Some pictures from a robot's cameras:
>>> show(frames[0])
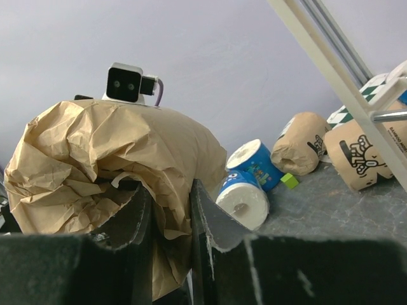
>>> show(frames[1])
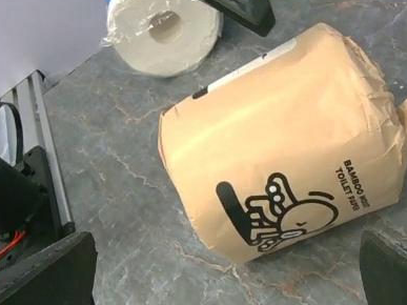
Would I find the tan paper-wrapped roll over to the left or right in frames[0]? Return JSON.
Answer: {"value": "right"}
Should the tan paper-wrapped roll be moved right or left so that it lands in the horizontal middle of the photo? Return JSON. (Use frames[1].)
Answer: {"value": "left"}
